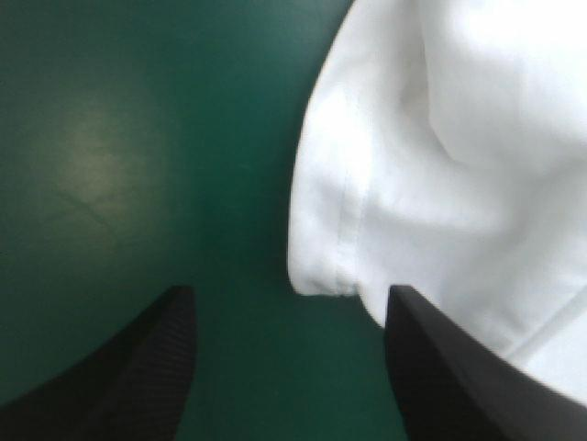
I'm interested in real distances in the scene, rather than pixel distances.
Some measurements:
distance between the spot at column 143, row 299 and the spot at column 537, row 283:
13.3 cm
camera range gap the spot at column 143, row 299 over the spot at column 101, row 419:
9.9 cm
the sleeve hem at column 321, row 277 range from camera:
15.8 cm
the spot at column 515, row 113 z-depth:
13.9 cm
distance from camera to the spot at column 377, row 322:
16.3 cm
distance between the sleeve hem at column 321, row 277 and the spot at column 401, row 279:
2.8 cm
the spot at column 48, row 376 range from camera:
17.0 cm
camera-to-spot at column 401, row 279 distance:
15.9 cm
